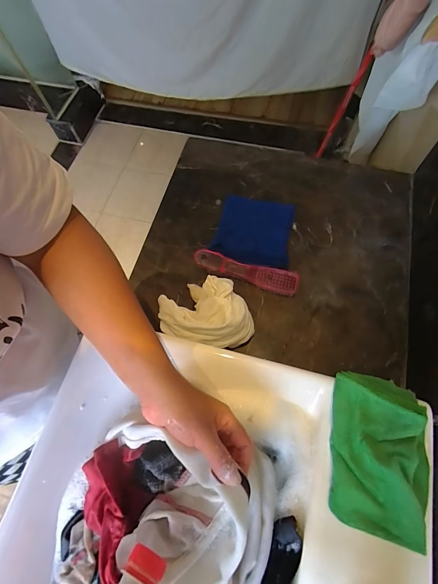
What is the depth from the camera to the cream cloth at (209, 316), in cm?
48.4
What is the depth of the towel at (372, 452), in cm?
30.4
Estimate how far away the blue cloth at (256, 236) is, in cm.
56.6
